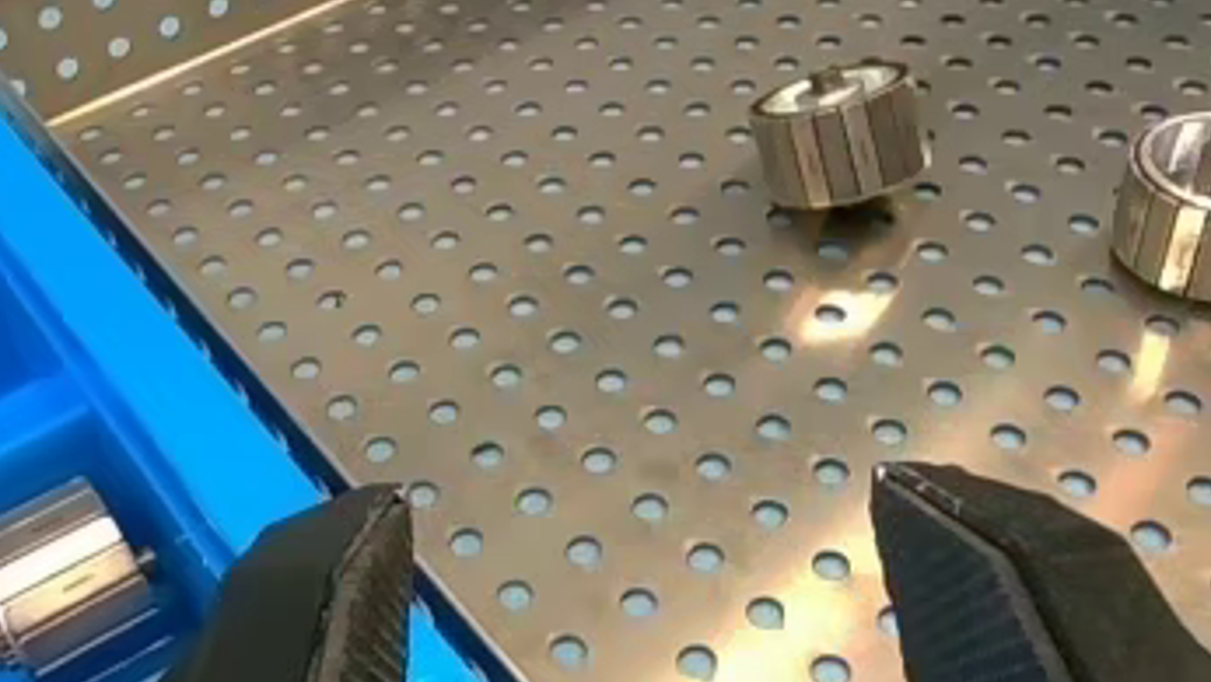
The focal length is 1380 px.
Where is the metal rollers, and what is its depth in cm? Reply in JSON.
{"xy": [834, 134], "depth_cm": 30.1}
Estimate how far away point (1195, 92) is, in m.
0.349
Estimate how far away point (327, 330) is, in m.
0.316
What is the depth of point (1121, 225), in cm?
30.0
